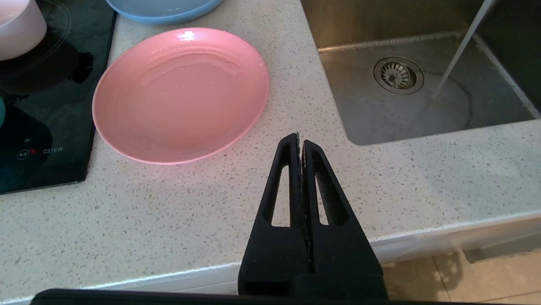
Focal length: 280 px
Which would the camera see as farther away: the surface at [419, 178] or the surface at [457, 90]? the surface at [457, 90]
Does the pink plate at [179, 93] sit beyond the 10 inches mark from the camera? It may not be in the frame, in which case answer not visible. yep
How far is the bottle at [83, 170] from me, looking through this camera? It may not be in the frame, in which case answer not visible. not visible
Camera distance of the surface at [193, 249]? 10.2 inches
